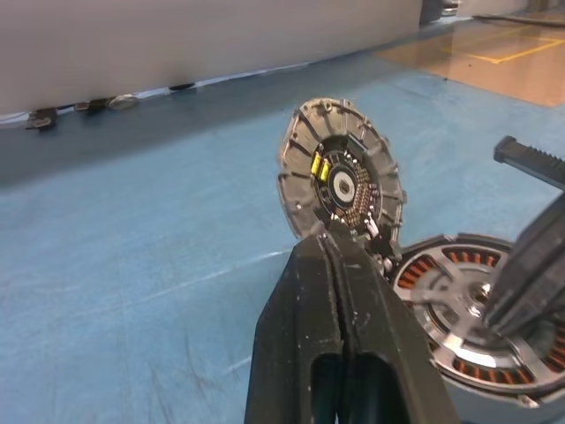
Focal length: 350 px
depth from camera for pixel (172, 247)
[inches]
about 10.9 inches
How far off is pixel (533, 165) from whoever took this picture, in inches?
about 5.0 inches
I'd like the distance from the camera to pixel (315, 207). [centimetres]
about 17.0 centimetres
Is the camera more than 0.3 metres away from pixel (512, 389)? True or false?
false
